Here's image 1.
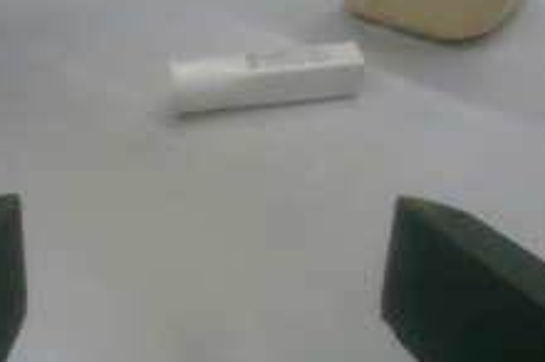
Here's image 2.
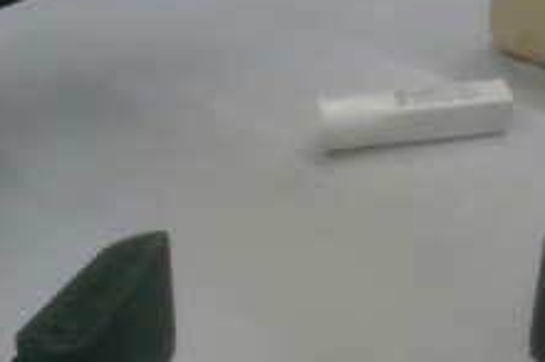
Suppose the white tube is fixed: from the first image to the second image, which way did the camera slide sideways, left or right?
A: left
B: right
A
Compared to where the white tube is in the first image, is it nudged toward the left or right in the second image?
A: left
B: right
B
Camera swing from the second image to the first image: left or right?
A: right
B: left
A
